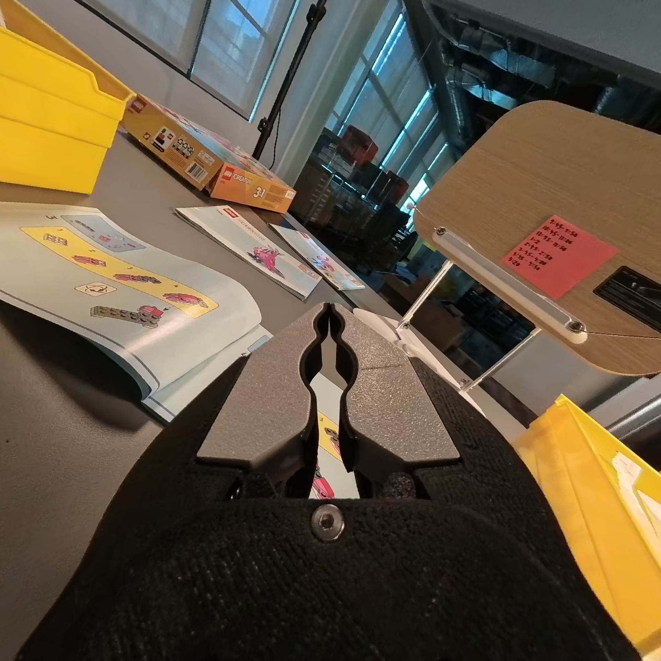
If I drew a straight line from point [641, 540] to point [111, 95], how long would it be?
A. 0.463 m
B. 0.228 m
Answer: A. 0.463 m
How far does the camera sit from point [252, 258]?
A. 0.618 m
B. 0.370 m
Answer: B. 0.370 m
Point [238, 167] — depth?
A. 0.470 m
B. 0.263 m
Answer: A. 0.470 m
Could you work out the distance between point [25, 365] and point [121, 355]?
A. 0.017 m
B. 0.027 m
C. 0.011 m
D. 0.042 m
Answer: D. 0.042 m
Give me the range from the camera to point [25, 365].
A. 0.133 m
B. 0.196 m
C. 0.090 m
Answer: A. 0.133 m
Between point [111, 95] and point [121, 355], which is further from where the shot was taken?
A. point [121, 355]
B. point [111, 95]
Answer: B. point [111, 95]
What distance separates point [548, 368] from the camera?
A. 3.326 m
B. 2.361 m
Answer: A. 3.326 m
